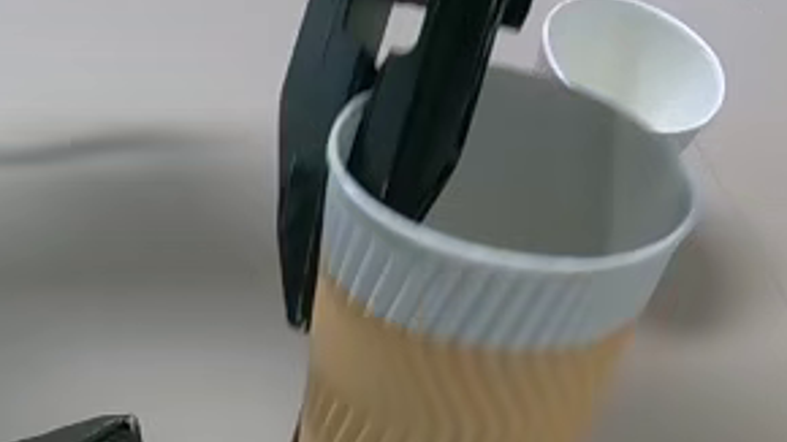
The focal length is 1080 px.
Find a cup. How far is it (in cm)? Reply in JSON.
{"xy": [468, 332], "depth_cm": 17.2}
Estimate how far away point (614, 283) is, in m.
0.172
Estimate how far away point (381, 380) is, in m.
0.186
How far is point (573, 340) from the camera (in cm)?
17.7
